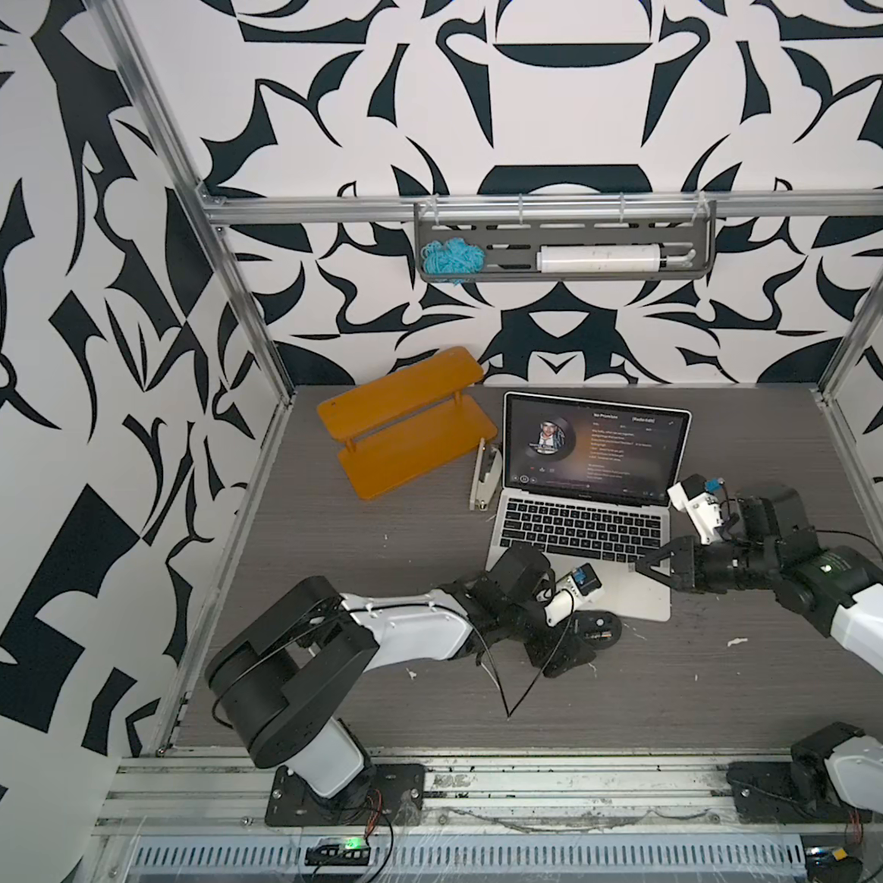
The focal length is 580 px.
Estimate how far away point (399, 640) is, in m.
0.522
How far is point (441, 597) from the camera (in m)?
0.657
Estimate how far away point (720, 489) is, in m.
0.719
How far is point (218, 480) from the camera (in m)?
1.028
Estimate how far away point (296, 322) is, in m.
1.125
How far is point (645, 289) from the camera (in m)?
1.086
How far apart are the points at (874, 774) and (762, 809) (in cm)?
21.1
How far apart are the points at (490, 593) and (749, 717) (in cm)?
43.2
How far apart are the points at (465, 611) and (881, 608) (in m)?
0.415
